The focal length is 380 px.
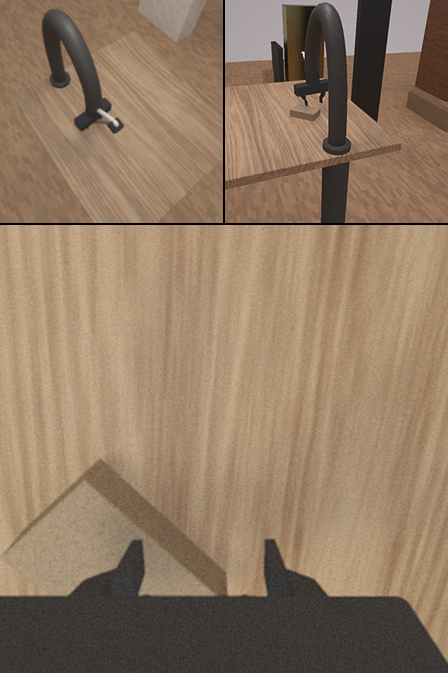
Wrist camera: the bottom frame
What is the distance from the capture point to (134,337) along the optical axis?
0.18m

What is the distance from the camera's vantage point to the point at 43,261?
167mm

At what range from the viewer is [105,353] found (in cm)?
18.1

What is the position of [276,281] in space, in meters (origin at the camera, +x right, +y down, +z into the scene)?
(0.025, -0.077, 0.174)

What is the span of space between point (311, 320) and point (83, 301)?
108mm

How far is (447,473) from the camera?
0.697 ft

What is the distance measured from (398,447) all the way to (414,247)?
0.10m

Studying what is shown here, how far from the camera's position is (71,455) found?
198 mm

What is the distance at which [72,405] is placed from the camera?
0.621ft

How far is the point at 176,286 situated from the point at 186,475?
95 mm

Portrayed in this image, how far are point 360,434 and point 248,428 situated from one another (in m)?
0.06

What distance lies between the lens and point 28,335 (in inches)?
6.96

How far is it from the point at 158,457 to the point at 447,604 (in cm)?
20.9

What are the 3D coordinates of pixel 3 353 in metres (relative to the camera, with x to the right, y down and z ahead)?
(-0.106, -0.046, 0.179)

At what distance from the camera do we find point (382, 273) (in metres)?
0.17

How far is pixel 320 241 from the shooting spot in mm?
169

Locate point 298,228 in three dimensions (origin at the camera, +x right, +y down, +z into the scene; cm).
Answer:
(3.3, -9.8, 16.7)
